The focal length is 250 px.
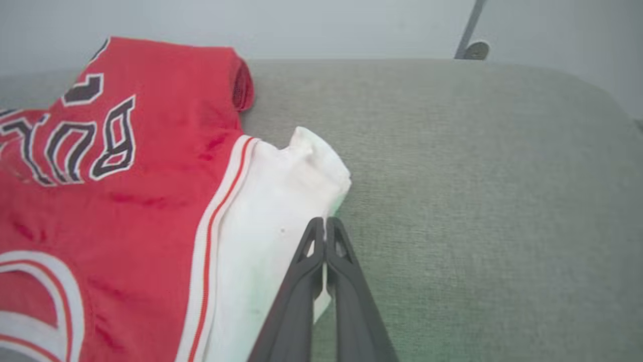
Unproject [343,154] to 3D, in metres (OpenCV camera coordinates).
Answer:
(0.018, -0.021, 0.197)

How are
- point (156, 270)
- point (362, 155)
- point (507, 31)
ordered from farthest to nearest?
point (507, 31)
point (362, 155)
point (156, 270)

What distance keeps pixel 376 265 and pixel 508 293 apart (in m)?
0.081

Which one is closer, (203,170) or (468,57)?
(203,170)

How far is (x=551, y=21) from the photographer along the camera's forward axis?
373 mm

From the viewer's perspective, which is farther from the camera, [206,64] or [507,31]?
[507,31]

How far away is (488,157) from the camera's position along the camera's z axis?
0.637 ft

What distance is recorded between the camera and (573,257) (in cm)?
15.7

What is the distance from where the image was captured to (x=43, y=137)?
0.171 m

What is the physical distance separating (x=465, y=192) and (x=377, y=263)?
85 mm

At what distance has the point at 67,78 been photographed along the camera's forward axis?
0.282 metres

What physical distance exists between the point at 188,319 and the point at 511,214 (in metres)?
0.213

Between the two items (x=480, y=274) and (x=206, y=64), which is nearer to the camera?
(x=480, y=274)

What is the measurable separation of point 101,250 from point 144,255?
2.9 cm

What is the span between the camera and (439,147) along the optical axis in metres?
0.199

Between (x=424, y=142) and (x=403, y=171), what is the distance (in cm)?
3.5

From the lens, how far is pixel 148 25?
1.338ft

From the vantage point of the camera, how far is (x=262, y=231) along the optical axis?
144 mm

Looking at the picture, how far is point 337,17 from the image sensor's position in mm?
368

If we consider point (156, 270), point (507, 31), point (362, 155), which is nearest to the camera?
point (156, 270)

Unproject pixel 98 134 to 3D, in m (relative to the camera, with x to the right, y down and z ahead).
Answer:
(-0.163, -0.034, 0.177)

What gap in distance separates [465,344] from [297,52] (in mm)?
438

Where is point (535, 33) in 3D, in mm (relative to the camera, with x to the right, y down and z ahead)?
(357, -244, 392)
